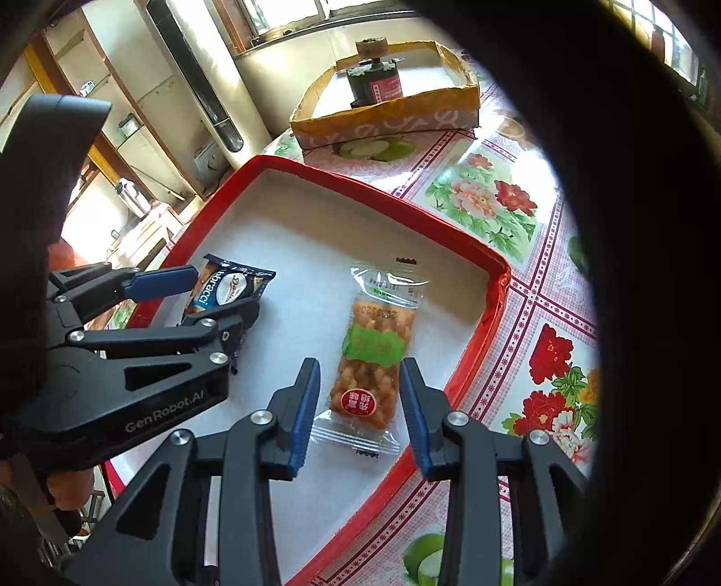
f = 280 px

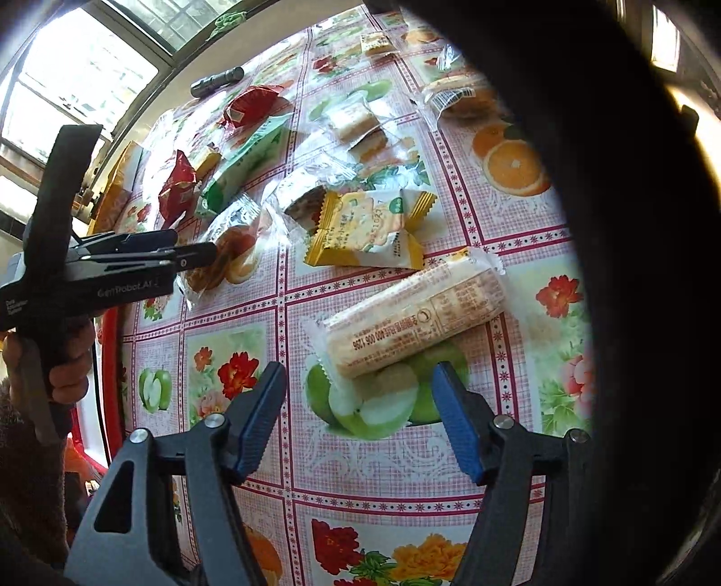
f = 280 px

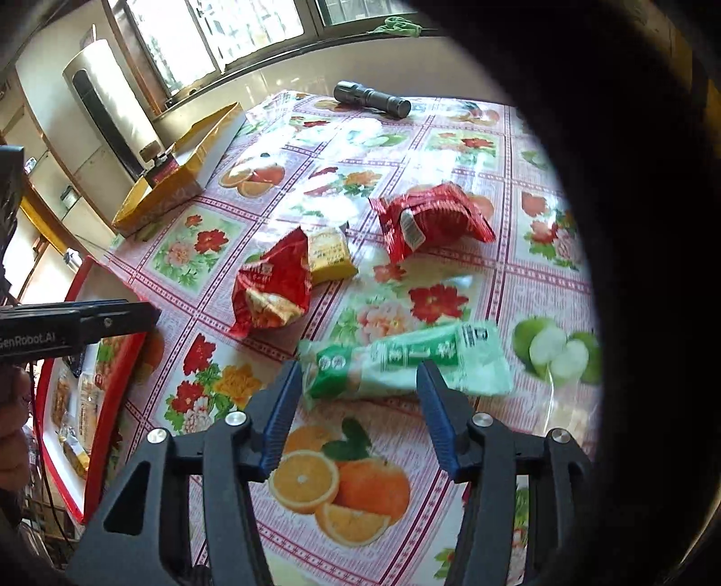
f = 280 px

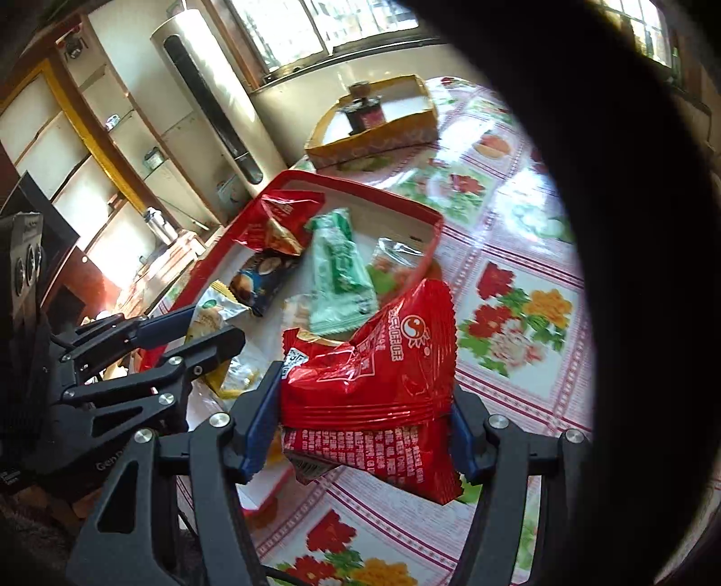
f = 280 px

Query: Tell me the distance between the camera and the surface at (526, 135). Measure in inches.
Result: 12.7 inches.
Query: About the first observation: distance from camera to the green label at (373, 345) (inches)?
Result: 5.4 inches.
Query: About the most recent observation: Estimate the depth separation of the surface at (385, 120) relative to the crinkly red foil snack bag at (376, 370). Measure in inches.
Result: 10.9 inches.
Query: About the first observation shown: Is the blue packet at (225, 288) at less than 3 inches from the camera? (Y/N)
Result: N.
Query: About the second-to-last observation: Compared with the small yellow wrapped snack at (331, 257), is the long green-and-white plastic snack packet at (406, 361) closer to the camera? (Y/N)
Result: Y.
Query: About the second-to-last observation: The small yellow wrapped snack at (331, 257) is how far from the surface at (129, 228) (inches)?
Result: 13.4 inches.
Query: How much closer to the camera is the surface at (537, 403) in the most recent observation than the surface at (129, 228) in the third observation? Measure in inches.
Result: 5.6 inches.
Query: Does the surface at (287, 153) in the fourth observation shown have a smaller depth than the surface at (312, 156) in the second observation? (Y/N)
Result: N.
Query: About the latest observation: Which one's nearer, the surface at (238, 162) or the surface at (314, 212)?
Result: The surface at (314, 212).
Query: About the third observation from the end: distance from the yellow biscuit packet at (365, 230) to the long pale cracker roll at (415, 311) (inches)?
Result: 2.1 inches.
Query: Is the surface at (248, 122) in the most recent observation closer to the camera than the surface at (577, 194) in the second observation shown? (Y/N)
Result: N.
